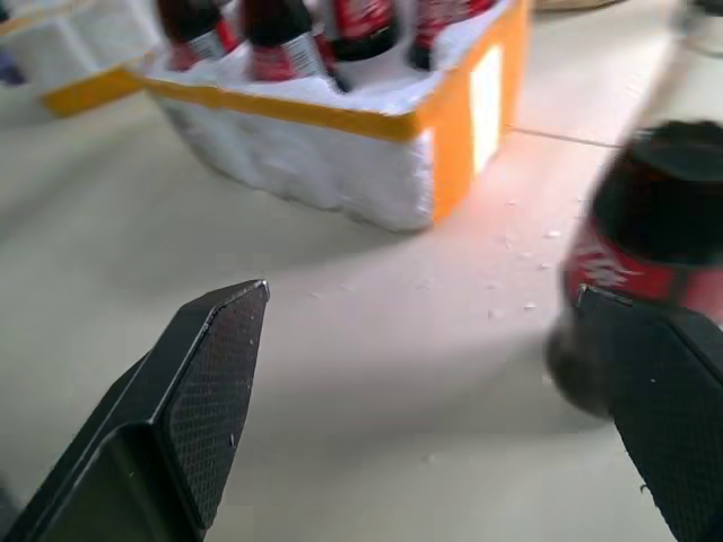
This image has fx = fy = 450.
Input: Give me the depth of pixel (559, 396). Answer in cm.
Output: 21.1
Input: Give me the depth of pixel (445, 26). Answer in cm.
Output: 26.0
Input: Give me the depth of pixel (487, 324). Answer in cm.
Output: 24.4
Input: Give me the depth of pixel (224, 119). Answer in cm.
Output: 31.3
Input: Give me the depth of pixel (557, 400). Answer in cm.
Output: 21.0
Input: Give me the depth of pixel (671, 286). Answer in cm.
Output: 13.0
